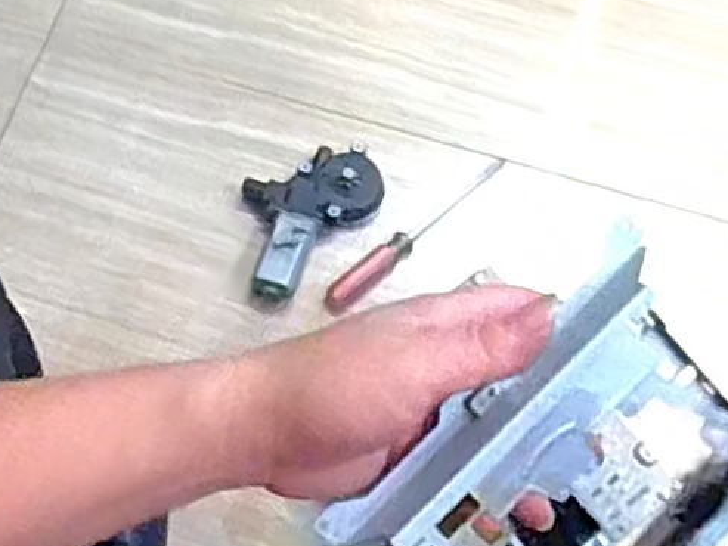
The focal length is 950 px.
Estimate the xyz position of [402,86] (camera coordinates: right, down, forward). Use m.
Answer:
(0.035, -0.174, 0.888)

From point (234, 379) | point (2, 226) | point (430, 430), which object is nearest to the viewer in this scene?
point (234, 379)

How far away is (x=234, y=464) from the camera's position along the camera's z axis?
34.3 cm

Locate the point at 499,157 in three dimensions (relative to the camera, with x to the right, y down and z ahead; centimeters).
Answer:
(12.3, -10.5, 87.0)

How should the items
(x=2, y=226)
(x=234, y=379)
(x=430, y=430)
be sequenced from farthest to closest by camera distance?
(x=2, y=226) > (x=430, y=430) > (x=234, y=379)

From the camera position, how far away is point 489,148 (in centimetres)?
87.4

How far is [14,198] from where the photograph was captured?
83.7 cm

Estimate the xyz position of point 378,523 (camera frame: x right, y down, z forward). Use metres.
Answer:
(0.006, 0.099, 0.374)

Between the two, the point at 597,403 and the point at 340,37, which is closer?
the point at 597,403

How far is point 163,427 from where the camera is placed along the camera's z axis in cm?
32.8

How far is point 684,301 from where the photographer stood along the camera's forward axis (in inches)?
32.89

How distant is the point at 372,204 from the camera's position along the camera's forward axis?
2.706 ft

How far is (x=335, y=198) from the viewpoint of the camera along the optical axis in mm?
812

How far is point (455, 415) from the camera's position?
1.242ft

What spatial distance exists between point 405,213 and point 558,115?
17.2 centimetres

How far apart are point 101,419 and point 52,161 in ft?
1.912

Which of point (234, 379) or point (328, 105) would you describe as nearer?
point (234, 379)

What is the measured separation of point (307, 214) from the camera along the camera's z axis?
804 millimetres

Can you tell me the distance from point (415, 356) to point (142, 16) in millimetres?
670

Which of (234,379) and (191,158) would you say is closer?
(234,379)

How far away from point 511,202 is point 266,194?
0.217m

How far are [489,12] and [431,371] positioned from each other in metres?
0.640

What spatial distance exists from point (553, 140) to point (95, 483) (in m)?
0.638
